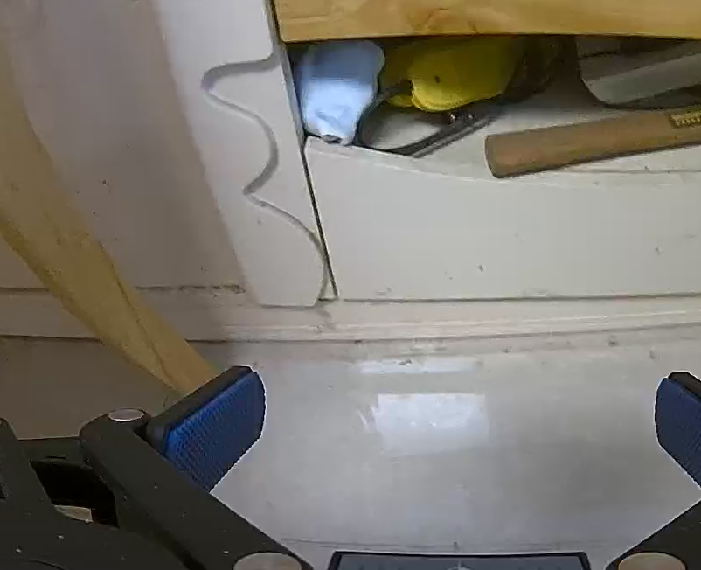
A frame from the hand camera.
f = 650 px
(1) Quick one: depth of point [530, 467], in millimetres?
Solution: ~483mm
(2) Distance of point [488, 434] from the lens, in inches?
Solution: ~20.0in
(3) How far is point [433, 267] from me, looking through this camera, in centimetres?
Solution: ~48.5cm
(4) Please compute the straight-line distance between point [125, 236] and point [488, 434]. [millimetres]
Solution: ~336mm
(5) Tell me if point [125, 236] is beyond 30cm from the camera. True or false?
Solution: true
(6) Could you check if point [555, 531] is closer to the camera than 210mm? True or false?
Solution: false
